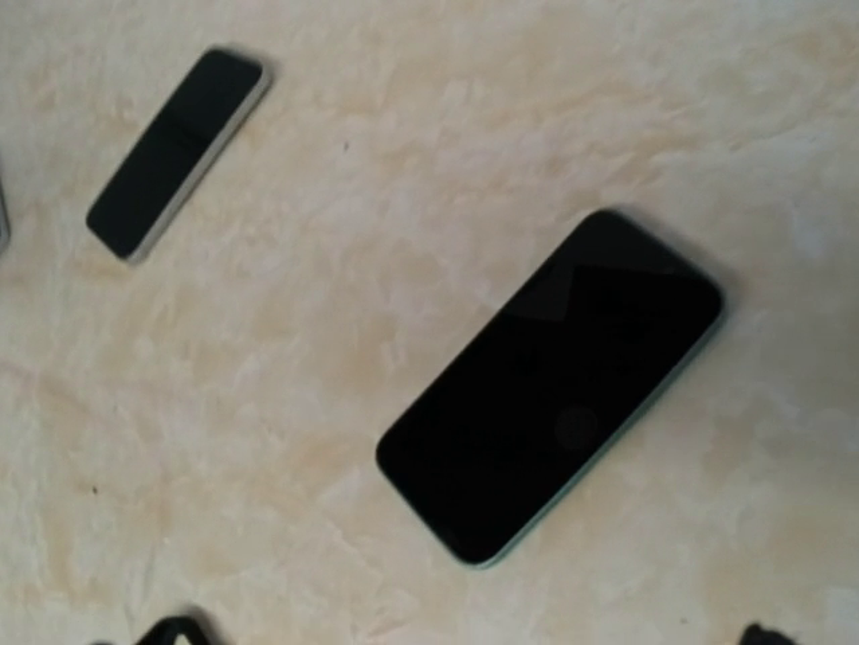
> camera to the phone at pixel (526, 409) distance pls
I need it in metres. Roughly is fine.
Around 0.26 metres.
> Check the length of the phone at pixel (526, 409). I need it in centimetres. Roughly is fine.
Around 14 centimetres.
